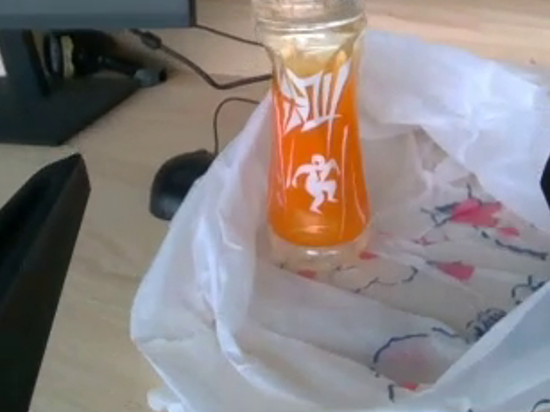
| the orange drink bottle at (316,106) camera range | 33cm |
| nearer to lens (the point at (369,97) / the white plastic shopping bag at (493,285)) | The white plastic shopping bag at (493,285) |
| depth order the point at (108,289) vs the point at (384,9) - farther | The point at (384,9) |
